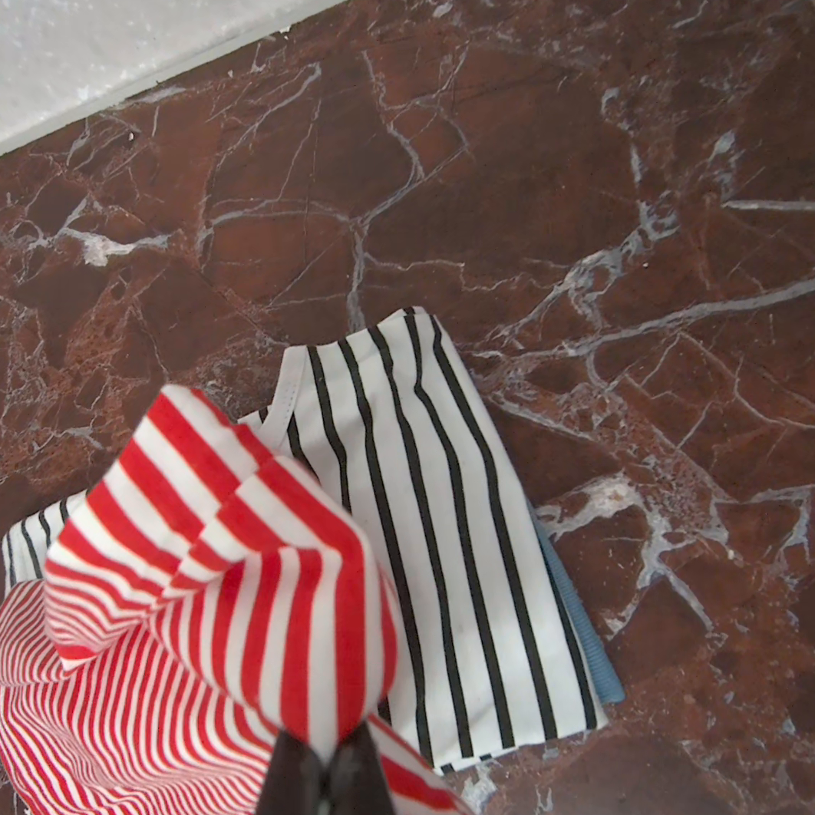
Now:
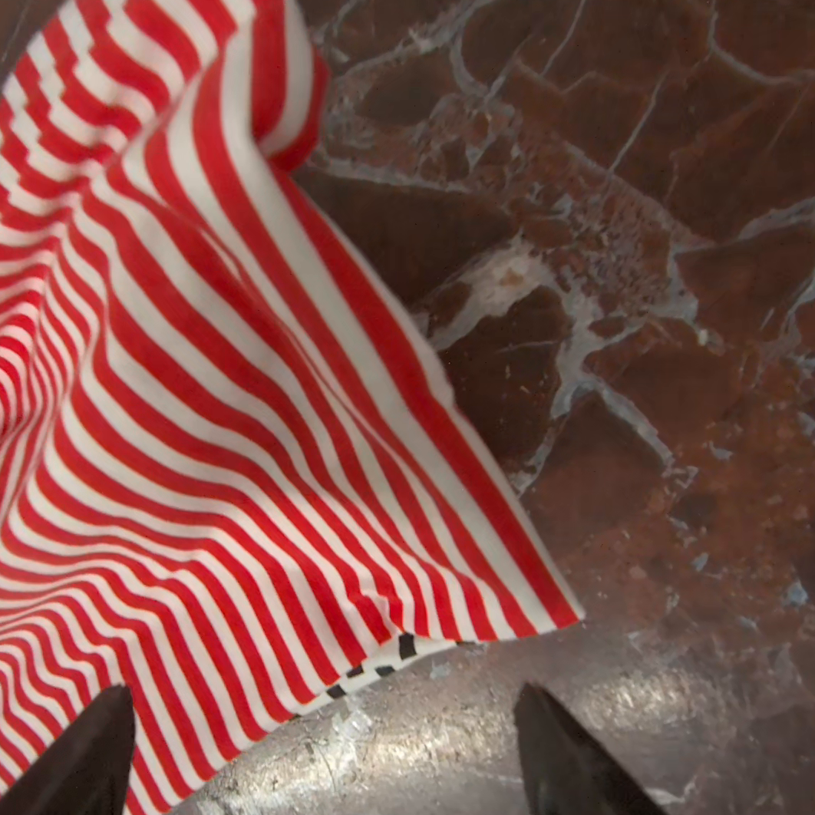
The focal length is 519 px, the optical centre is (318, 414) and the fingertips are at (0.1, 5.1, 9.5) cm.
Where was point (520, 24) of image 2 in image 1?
[628, 356]
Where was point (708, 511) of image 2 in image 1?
[734, 664]
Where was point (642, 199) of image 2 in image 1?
[696, 467]
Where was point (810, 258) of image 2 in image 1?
[791, 521]
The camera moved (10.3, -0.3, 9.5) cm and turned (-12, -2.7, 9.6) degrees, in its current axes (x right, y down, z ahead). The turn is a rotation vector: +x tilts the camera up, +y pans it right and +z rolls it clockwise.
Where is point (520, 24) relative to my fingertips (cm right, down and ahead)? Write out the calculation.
Same point in image 1: (628, 356)
Lens distortion: small, but non-square pixels can throw off triangulation
Depth by eye ≈ 15.2 cm
Right of the camera ≈ 6.0 cm
Down from the camera ≈ -10.7 cm
Offset = (right, down, depth) − fingertips = (6.0, -10.7, 15.2) − (0.1, 5.1, 9.5) = (5.9, -15.8, 5.7) cm
Between the fingers? no
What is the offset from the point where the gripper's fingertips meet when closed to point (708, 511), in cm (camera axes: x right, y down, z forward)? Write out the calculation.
Same point in image 1: (734, 664)
Lens distortion: small
Corrected for the turn = (734, 664) rotated by (12, 2.7, -9.6) degrees = (775, 477)
Disparity in x = 775 − 708 = 67 px
Pixels from centre = 775 − 318 = 457 px
Depth = (focal length × move right − pixels from centre × move ahead) ÷ disparity = (519 × 10.3 − 457 × 9.5) ÷ 67 = (5345.7 − 4341.5) ÷ 67 = 1004.2 ÷ 67 = 15.0 cm
Right of the camera ≈ 11.3 cm
Down from the camera ≈ 2.6 cm
Offset = (right, down, depth) − fingertips = (11.3, 2.6, 15.0) − (0.1, 5.1, 9.5) = (11.2, -2.5, 5.5) cm
Between the fingers? no
